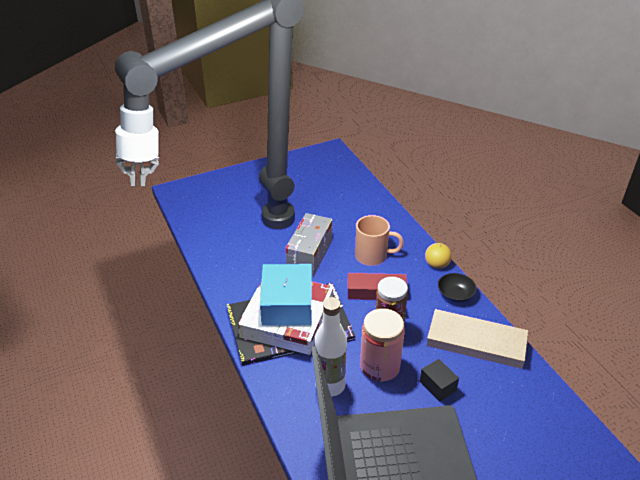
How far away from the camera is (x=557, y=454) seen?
121.5 centimetres

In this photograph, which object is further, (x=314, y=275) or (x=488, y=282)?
(x=488, y=282)

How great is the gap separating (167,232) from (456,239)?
126.6 centimetres

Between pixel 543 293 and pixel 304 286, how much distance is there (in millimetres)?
1583

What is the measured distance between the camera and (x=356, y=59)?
398.0 centimetres

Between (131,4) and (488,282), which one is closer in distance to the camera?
(488,282)

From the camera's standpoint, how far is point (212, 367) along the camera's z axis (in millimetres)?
2377

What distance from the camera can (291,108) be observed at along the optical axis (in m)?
3.769

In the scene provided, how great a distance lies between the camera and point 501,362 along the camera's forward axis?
1.369 metres

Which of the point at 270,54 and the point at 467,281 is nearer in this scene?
the point at 270,54

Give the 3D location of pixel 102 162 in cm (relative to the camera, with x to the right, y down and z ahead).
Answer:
(-109.3, -38.9, 336.0)

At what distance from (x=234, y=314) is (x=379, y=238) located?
37.4cm

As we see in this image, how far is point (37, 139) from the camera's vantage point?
3.524 meters

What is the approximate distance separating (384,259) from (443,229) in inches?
55.56

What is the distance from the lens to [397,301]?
1337 millimetres

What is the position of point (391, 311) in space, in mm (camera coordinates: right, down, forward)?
(139, 139, 1302)

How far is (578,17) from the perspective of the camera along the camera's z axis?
10.563 feet
